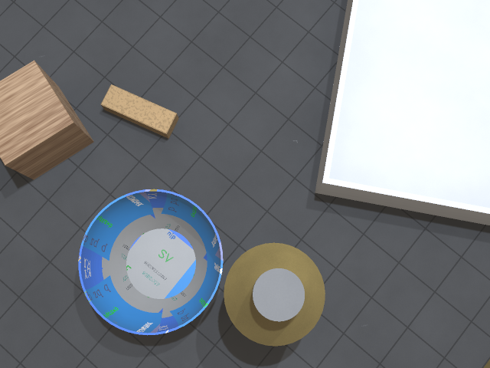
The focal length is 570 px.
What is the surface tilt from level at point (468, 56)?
0 deg
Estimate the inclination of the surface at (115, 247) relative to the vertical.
31 deg
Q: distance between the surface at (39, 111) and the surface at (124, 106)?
7 centimeters
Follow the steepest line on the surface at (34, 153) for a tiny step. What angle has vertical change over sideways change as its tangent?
90 deg
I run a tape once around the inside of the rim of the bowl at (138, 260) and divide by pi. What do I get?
11 centimeters
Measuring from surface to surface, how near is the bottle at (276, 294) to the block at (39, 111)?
17 centimeters
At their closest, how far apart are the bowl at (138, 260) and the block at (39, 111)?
7 centimeters
